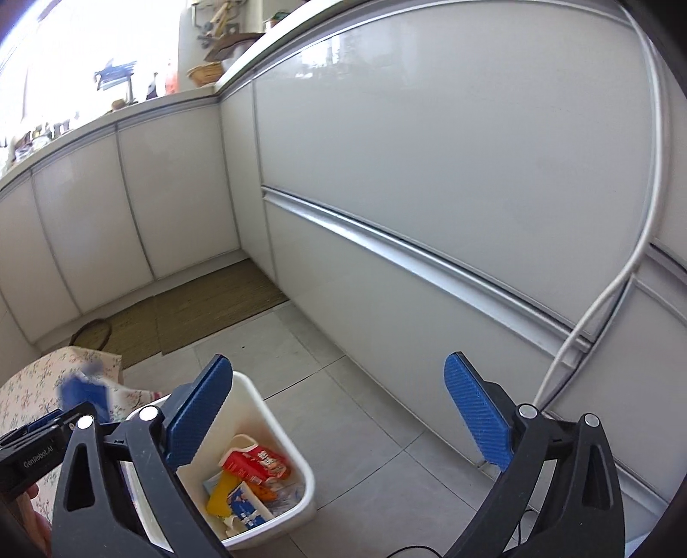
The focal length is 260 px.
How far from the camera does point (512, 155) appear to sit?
16.8 centimetres

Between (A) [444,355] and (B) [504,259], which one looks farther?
(A) [444,355]

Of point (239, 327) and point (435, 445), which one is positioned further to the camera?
point (239, 327)

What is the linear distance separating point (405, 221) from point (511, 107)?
0.604 feet

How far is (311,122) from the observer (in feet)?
1.234

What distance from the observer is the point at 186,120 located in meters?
0.694

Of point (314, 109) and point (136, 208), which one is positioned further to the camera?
point (136, 208)

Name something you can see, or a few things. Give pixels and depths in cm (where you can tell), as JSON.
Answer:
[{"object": "red packet", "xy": [257, 465], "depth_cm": 36.3}, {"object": "bin", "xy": [279, 429], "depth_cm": 26.5}, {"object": "white cable", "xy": [612, 287]}, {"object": "blue biscuit box", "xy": [249, 506]}]

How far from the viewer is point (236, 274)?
3.410ft

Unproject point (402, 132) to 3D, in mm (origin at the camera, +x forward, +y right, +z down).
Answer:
(254, 70, -167)

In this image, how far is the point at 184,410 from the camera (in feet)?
0.217

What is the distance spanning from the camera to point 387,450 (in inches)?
18.15

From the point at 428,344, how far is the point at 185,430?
33.3cm

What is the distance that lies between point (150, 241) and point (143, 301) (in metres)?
0.277

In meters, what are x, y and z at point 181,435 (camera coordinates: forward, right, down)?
(0.061, -0.048, 0.046)

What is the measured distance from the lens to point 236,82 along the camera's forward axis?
559mm

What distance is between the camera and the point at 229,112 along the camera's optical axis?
671mm

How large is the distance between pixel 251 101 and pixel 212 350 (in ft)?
2.277
